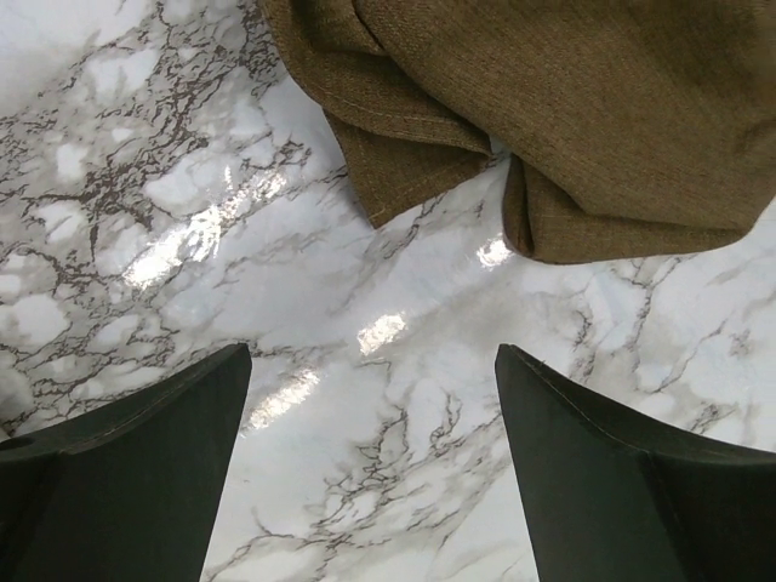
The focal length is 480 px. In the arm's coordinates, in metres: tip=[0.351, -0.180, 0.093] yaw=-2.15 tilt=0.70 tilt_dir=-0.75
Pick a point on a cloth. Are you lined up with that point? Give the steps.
Cloth: at (632, 109)
Spot straight below the gripper: (355, 308)
Gap right in the picture: about 0.115 m
Gap up in the picture: about 0.086 m
Picture right, in the arm's axes = (cos(yaw), sin(yaw)) = (cos(-2.15), sin(-2.15)) = (-0.547, -0.837)
Picture up, in the arm's axes = (-sin(yaw), cos(yaw)) = (0.837, -0.547)
Move = gap right * picture right + gap up * picture up = 0.115 * (-0.547, -0.837) + 0.086 * (0.837, -0.547) = (0.009, -0.143) m
Target = tip + move = (0.351, -0.180) + (0.009, -0.143) = (0.360, -0.323) m
Distance to move = sqrt(0.009^2 + (-0.143)^2) = 0.143 m
Lined up (within 0.02 m)? 0.143 >= 0.02, so no
